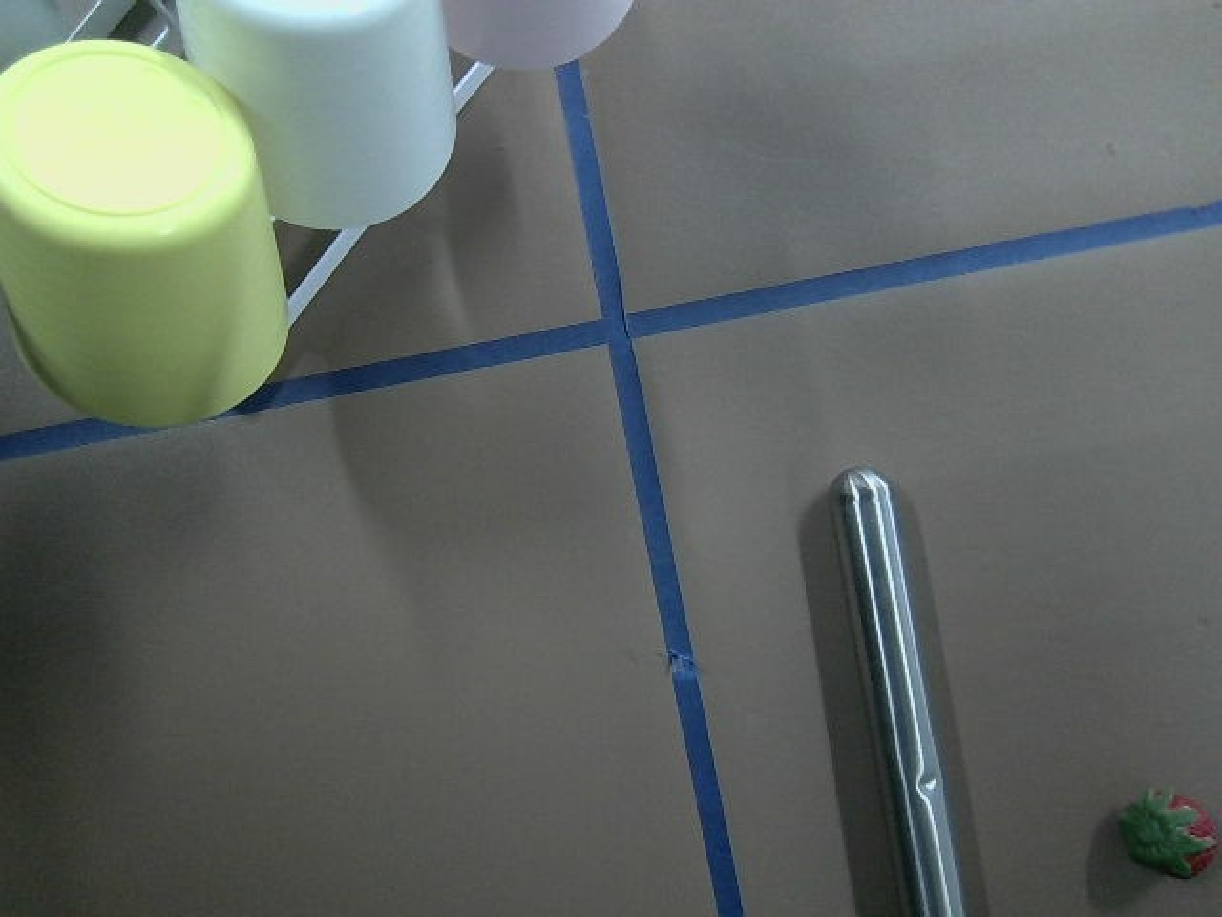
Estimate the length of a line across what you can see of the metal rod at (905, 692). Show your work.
Actual span ≈ 1.9 cm
Edge pixels: (874, 698), (925, 689)
Apparent span = √((925 − 874)² + (698 − 689)²) = 52 px
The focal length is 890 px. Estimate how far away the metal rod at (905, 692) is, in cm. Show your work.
Depth = focal length × actual span ÷ apparent span = 890 × 1.9 ÷ 52 = 32.5 cm
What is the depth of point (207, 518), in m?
0.345
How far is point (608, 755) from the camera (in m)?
0.347
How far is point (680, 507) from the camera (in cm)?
34.7
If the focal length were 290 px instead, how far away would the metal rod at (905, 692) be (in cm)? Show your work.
Depth = focal length × actual span ÷ apparent span = 290 × 1.9 ÷ 52 = 10.6 cm
